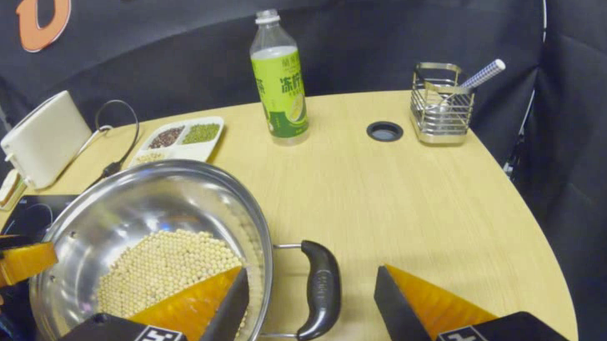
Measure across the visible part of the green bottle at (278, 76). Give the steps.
Real span ≈ 5.8 cm
Endpoints: (256, 80), (301, 73)
Apparent span = √((301 - 256)² + (80 - 73)²) = 46 px
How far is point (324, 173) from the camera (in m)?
0.333
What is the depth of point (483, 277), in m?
0.187
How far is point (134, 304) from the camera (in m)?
0.185
